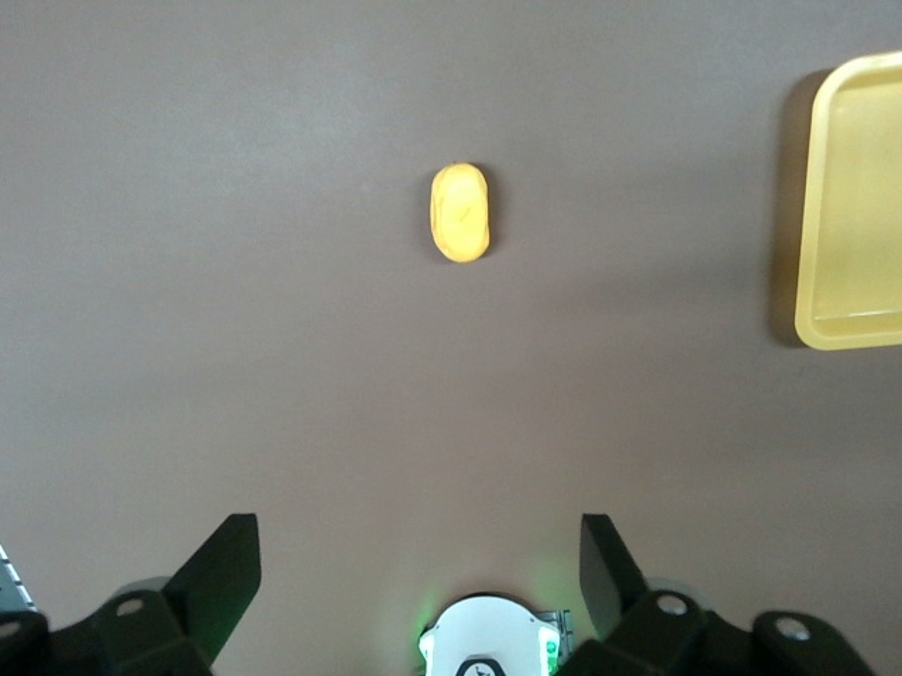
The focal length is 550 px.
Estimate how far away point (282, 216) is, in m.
0.566
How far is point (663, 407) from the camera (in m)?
0.594
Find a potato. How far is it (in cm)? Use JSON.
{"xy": [461, 213], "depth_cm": 49.8}
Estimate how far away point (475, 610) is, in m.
0.688
